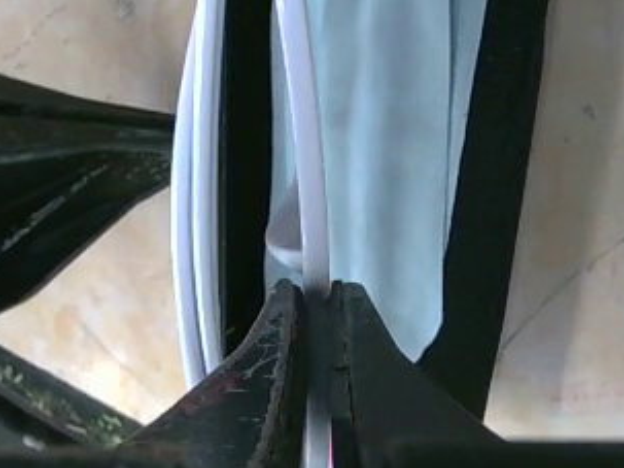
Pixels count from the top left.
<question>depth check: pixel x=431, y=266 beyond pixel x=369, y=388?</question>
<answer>yes</answer>
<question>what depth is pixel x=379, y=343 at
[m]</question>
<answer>0.112m</answer>
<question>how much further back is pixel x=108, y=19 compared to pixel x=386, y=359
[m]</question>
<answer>0.176m</answer>
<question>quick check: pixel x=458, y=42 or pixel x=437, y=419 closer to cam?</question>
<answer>pixel x=437, y=419</answer>
